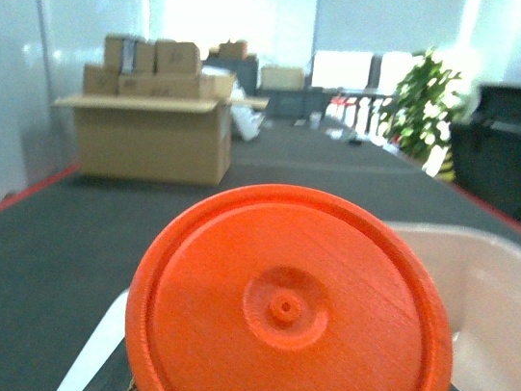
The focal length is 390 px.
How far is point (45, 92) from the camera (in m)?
1.161
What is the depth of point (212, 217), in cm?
6.8
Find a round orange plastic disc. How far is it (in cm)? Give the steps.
Pixel: (287, 327)
Opposite edges: (126, 320), (446, 320)
Size in the image = 446 - 126 = 320 px
Actual size ≈ 5.3 cm
Distance = focal length * actual size / size in the image = 390 * 5.3 / 320 = 6.5 cm
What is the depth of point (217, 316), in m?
0.064
